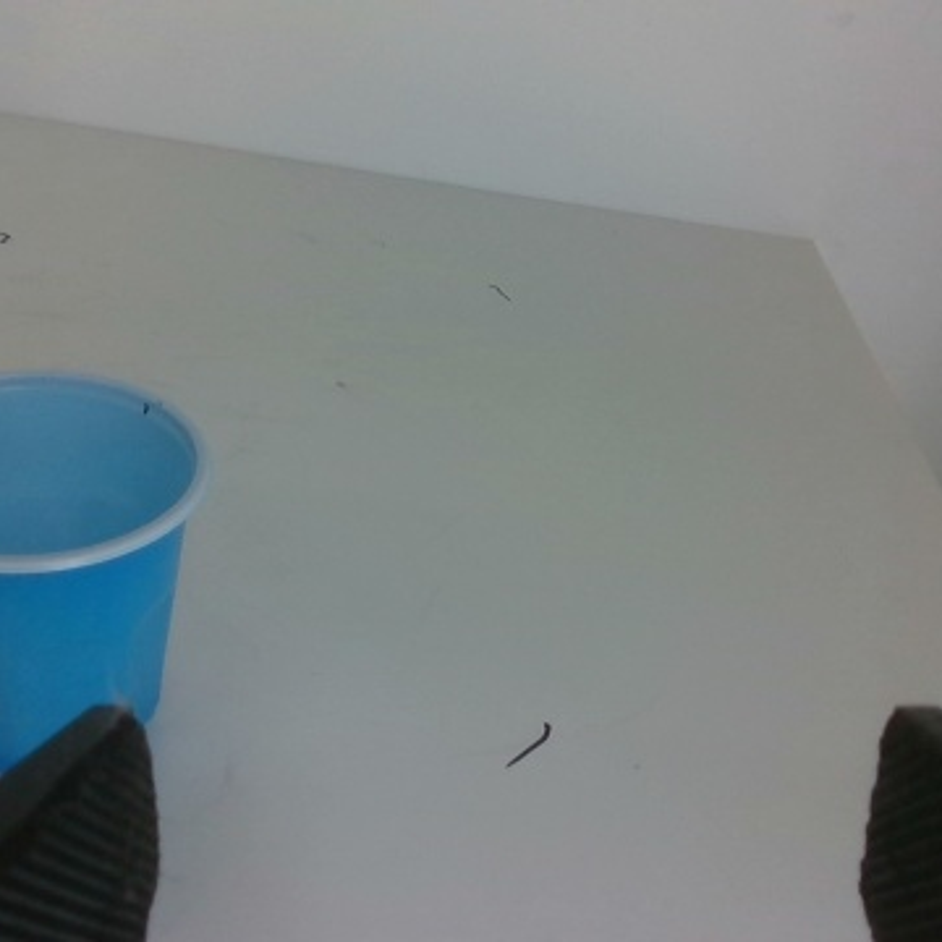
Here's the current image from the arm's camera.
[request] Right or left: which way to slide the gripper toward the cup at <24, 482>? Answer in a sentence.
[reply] To bring the tool in line with the cup at <24, 482>, nudge it left.
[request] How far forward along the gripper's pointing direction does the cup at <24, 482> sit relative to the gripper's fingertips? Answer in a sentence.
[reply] The approach-axis offset between the TCP and the cup at <24, 482> is 17.4 centimeters.
